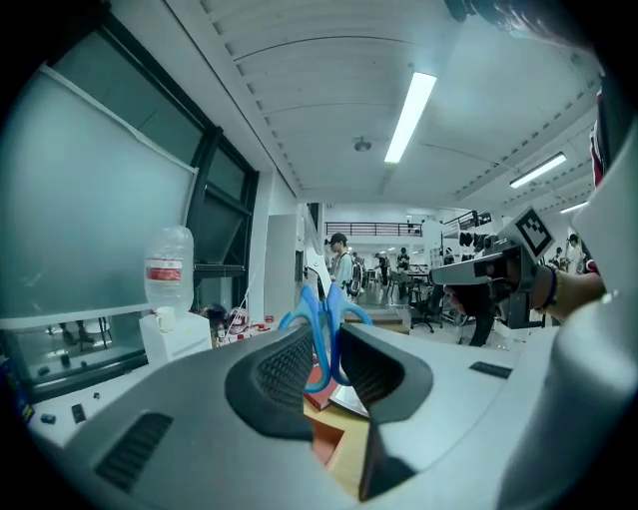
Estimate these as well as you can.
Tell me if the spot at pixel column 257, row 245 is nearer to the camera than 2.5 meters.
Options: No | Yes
Yes
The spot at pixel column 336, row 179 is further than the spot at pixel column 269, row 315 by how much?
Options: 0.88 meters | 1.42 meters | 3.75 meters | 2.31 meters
0.88 meters
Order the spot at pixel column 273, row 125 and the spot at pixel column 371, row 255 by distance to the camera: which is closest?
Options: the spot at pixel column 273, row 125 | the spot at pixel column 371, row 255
the spot at pixel column 273, row 125
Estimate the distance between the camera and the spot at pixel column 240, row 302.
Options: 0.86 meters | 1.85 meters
1.85 meters
